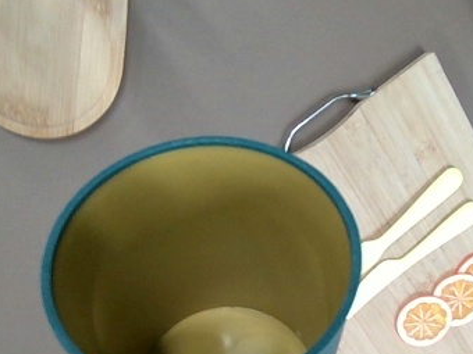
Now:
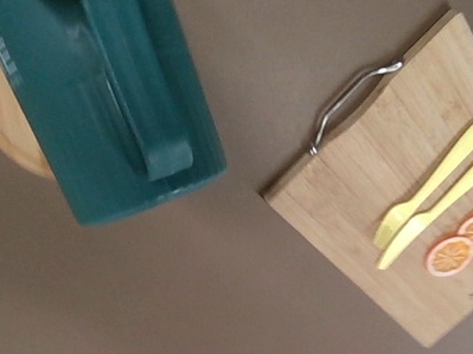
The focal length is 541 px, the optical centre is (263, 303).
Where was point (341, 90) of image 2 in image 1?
[312, 111]
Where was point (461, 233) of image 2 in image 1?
[436, 295]
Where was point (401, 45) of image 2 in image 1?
[375, 78]
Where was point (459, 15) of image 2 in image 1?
[432, 55]
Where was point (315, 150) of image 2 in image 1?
hidden
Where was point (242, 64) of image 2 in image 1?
[215, 62]
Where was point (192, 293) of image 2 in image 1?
hidden
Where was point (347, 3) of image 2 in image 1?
[323, 27]
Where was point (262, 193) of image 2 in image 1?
hidden
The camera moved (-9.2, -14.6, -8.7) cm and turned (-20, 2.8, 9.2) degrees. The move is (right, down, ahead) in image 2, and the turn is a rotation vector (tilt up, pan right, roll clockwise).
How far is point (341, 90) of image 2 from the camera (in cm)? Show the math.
Match in image 1: (312, 111)
Lens distortion: small
Without the rotation = (312, 111) rotated by (20, -2.8, -9.2) degrees = (237, -147)
Parallax in y = -147 − 90 = -237 px
Pixels from centre = -147 − 303 = -450 px
Depth = (focal length × move down − pixels from centre × move ahead) ÷ parallax = (541 × (-14.6) − (-450) × (-8.7)) ÷ (-237) = (-7898.6 − 3915) ÷ (-237) = -11813.6 ÷ (-237) = 49.8 cm
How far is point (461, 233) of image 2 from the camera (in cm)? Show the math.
Match in image 1: (436, 295)
Lens distortion: small
Without the rotation = (436, 295) rotated by (20, -2.8, -9.2) degrees = (400, 71)
Parallax in y = 71 − 233 = -162 px
Pixels from centre = 71 − 303 = -232 px
Depth = (focal length × move down − pixels from centre × move ahead) ÷ parallax = (541 × (-14.6) − (-232) × (-8.7)) ÷ (-162) = (-7898.6 − 2018.4) ÷ (-162) = -9917 ÷ (-162) = 61.2 cm
